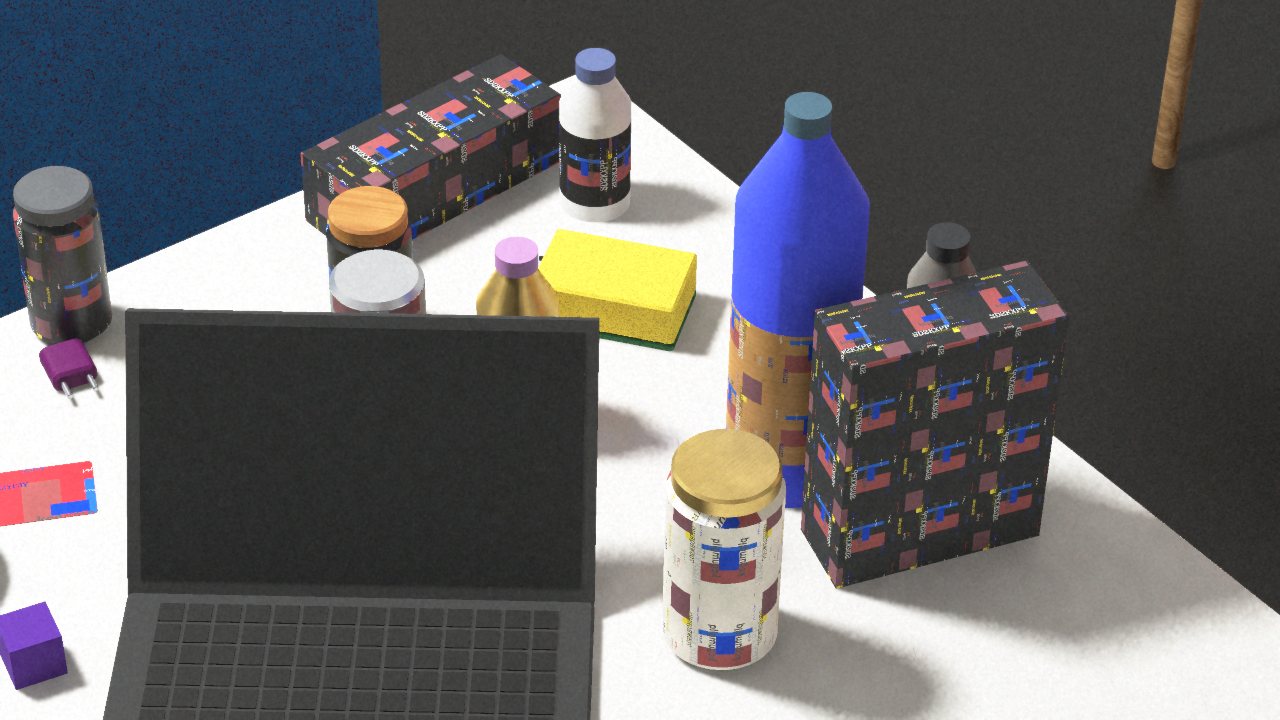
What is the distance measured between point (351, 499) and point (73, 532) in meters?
0.211

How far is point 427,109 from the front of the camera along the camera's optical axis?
234.2 centimetres

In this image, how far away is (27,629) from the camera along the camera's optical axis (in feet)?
6.431

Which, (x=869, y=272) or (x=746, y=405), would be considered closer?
(x=746, y=405)

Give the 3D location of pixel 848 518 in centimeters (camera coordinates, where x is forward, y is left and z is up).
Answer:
(200.6, -13.7, -10.4)

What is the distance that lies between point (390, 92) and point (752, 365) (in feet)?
5.490

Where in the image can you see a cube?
(31, 645)

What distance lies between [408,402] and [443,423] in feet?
0.088

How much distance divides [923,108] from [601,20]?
0.424 meters

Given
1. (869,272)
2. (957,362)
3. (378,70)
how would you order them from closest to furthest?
(957,362) → (378,70) → (869,272)

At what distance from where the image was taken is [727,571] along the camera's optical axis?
192.2 centimetres

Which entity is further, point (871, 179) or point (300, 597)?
point (871, 179)

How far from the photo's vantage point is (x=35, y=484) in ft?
6.933

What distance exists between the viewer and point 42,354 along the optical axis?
2196mm

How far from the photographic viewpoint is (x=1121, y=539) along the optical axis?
2087mm

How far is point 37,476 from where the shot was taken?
2.119 m

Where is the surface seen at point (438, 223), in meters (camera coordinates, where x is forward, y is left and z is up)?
(2.337, 0.155, 0.105)

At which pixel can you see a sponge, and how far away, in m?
(622, 286), 2.223 m

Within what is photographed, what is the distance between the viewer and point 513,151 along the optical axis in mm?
2355
